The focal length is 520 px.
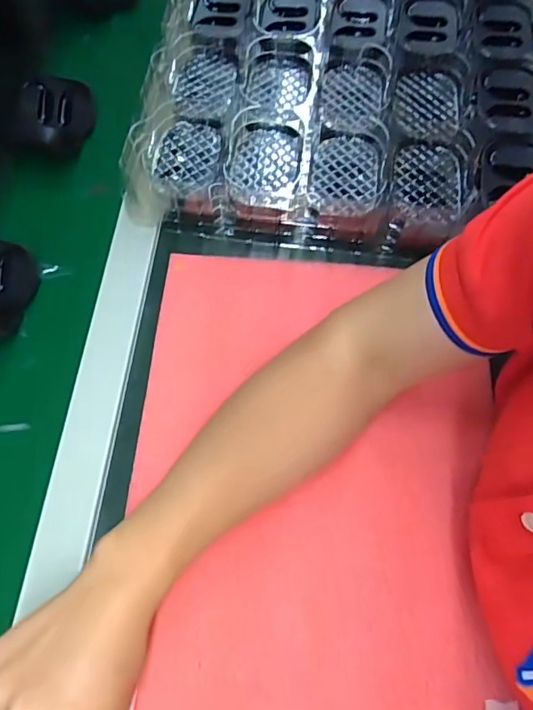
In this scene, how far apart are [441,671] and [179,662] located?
167 millimetres

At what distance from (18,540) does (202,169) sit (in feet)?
1.32

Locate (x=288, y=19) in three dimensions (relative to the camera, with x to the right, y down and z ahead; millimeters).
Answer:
(23, -366, 547)

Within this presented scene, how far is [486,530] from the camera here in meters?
0.31

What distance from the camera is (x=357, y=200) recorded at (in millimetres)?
459

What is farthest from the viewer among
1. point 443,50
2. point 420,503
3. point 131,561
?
point 443,50

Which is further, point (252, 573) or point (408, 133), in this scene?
point (408, 133)

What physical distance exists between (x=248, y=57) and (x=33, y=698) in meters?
0.55

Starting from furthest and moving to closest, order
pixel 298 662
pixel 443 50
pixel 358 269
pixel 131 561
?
pixel 443 50 > pixel 358 269 > pixel 298 662 > pixel 131 561

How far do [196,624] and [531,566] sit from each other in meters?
0.21

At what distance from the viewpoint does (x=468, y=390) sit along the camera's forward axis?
424 millimetres

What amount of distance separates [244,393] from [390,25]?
0.43 m

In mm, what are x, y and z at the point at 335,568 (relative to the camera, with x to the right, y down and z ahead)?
(46, 146, 367)

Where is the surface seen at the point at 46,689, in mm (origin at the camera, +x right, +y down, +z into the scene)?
(-113, 170, 266)

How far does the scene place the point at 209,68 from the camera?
522 millimetres

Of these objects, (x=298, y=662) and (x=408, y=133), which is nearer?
(x=298, y=662)

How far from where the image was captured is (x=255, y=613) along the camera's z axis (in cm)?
35.4

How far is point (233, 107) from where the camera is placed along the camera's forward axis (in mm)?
498

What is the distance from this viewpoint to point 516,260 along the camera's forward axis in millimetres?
286

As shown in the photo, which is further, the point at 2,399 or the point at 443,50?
the point at 443,50

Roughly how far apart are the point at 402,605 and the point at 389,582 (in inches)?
0.61

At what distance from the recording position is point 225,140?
0.48m

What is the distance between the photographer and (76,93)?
0.52 meters
